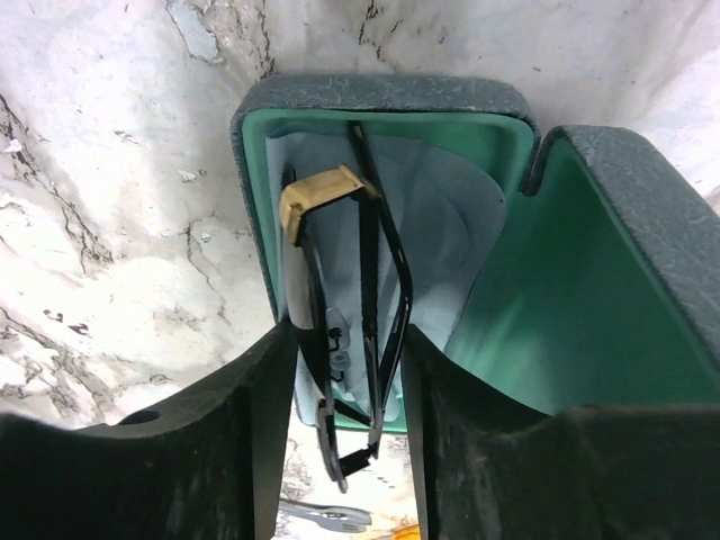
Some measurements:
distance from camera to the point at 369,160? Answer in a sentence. From the viewpoint of this photo, the point at 369,160 is 10.3 cm away.
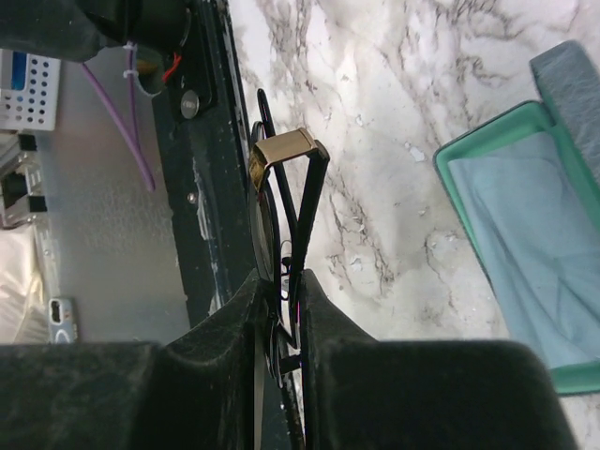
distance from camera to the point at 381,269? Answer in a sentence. From the viewpoint of this photo, the point at 381,269 is 28.4 cm away.
